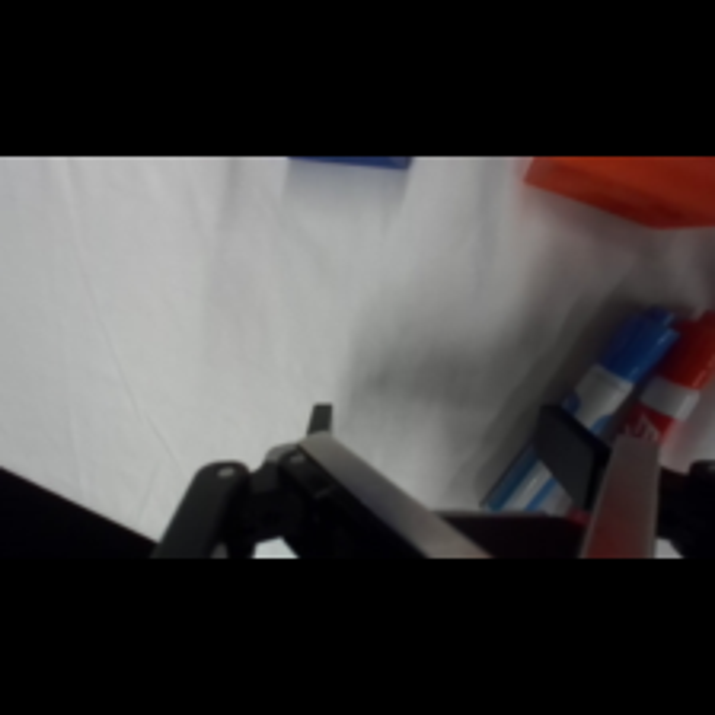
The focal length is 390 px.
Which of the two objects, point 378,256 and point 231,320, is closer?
point 378,256

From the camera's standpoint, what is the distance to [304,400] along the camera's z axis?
206 mm

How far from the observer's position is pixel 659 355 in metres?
0.147

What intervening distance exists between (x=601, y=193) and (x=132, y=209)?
0.691ft

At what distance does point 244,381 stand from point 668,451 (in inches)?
8.00

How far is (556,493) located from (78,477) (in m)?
0.300

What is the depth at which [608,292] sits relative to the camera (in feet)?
0.511

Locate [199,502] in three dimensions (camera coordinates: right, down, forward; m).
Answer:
(-0.037, 0.032, 0.089)

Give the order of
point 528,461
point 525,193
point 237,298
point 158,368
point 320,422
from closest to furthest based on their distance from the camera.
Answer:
point 320,422 < point 525,193 < point 528,461 < point 237,298 < point 158,368

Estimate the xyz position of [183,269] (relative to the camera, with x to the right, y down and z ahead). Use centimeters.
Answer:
(-9.2, -4.9, 20.2)

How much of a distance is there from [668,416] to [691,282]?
0.052 metres

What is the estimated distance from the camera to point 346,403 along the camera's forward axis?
0.656ft

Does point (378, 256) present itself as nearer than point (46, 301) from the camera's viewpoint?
Yes

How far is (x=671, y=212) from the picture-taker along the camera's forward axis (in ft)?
0.385

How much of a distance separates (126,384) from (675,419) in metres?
0.277

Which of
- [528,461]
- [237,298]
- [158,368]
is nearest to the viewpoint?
[528,461]

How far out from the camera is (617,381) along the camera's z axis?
15.0 centimetres

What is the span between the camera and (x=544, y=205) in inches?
6.01

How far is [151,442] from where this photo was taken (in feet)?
0.795

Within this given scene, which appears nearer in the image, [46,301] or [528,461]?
[528,461]

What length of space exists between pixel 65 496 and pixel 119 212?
210 millimetres

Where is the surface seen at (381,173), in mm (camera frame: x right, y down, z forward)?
(10, -80, 164)

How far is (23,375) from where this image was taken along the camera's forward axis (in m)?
0.254
